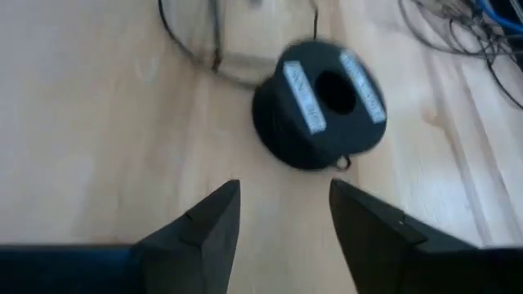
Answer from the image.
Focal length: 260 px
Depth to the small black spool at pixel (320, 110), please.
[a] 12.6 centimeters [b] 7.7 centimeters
[a] 12.6 centimeters

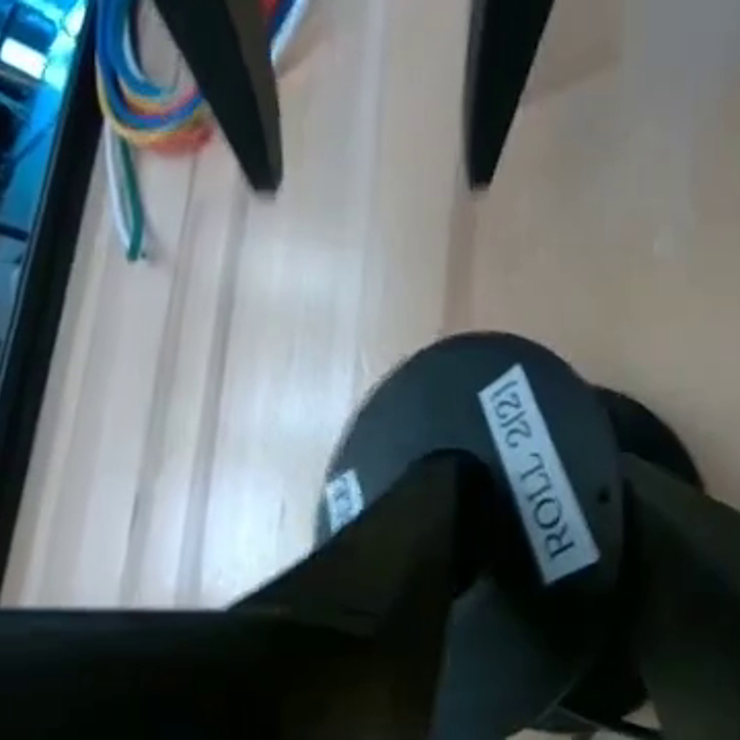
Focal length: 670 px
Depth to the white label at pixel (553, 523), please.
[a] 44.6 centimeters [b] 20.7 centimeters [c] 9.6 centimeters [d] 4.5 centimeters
[c] 9.6 centimeters

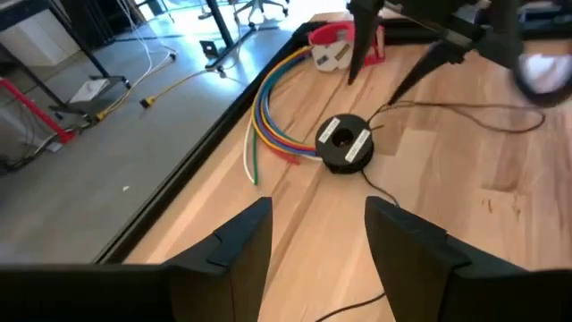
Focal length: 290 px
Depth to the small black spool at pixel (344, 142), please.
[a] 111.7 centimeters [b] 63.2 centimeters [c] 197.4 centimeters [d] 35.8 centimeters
[d] 35.8 centimeters

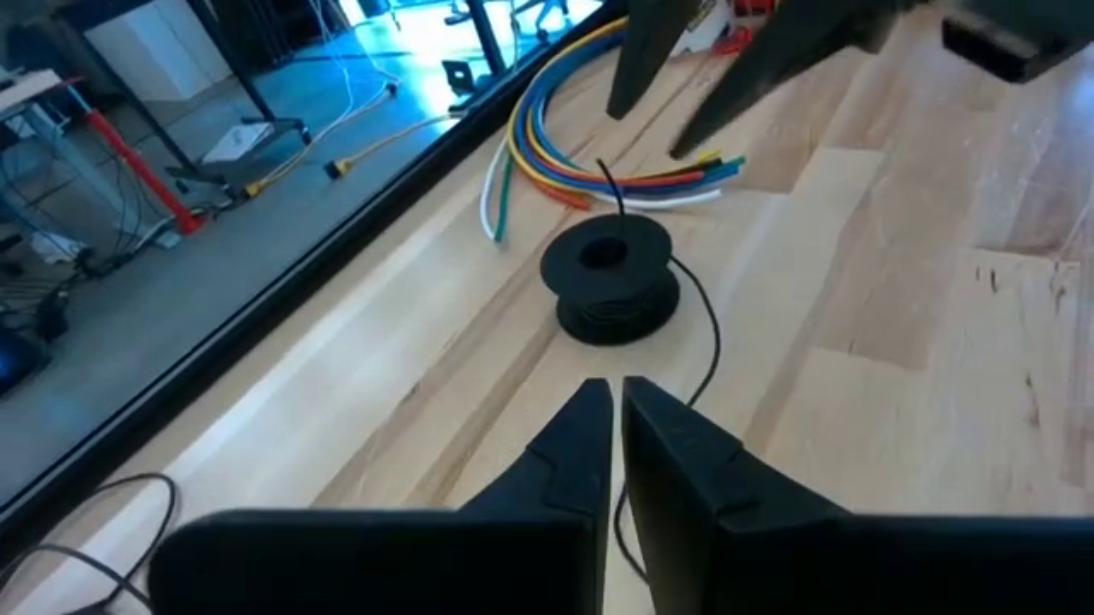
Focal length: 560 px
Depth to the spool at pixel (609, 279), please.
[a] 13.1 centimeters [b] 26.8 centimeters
[b] 26.8 centimeters

